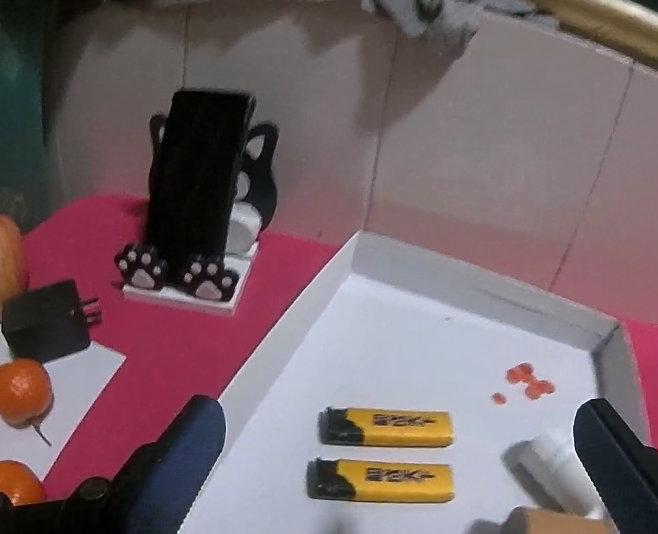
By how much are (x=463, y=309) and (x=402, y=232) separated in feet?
0.304

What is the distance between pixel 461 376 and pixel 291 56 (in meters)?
0.293

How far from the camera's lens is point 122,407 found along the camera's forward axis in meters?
0.239

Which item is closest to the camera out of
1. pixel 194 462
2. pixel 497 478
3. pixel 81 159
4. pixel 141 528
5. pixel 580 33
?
pixel 141 528

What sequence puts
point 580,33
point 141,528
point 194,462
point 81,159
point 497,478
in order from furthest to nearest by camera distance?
point 81,159
point 580,33
point 497,478
point 194,462
point 141,528

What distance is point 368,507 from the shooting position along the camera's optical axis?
0.664 ft

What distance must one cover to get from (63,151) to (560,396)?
23.04 inches

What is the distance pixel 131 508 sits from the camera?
6.6cm

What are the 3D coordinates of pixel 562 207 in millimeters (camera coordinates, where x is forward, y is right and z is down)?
(332, 206, -56)

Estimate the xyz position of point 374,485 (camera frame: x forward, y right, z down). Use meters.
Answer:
(0.201, 0.021, 0.116)

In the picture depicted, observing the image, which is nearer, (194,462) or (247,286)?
(194,462)

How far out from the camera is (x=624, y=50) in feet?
0.894

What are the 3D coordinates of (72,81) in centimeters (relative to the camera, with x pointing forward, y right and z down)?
(38.2, -30.0, -21.0)

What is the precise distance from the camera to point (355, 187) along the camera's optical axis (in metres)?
0.377

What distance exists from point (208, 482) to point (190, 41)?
0.356m

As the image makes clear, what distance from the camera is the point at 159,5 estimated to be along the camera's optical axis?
31.8cm

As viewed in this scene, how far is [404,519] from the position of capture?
0.196m

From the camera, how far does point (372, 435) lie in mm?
230

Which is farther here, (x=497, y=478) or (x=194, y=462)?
(x=497, y=478)

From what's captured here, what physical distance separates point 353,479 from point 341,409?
0.048m

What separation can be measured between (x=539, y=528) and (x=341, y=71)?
345mm

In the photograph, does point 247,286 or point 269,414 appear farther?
point 247,286

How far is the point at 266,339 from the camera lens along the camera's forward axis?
24.8 cm
